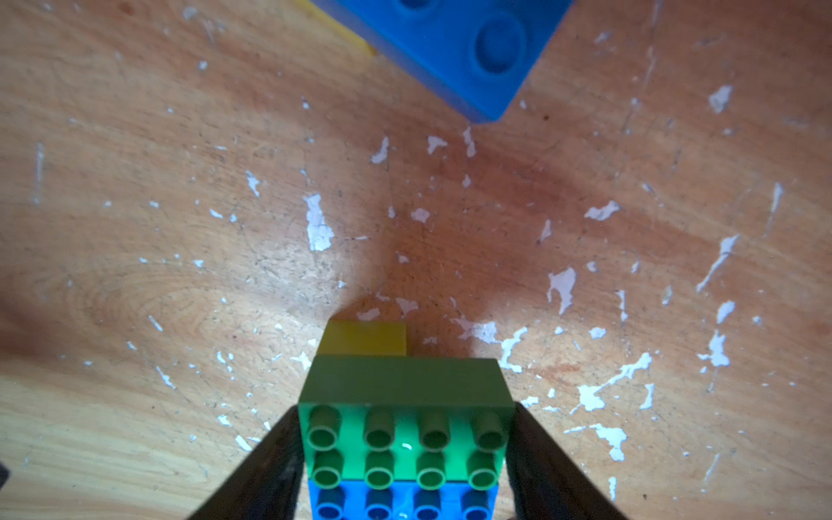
To center the small blue lego brick located at column 353, row 501 on the gripper's axis, what sideways and vertical motion is required (centimetres)? Answer in a sentence.
Answer:
Move 1.8 cm to the left and 2.1 cm down to align with the small blue lego brick located at column 353, row 501.
To center the green brick located at column 388, row 394 on the gripper's axis, what sideways and vertical motion is required (centimetres)? Answer in a sentence.
Answer:
Move 0.6 cm to the left and 1.5 cm up to align with the green brick located at column 388, row 394.
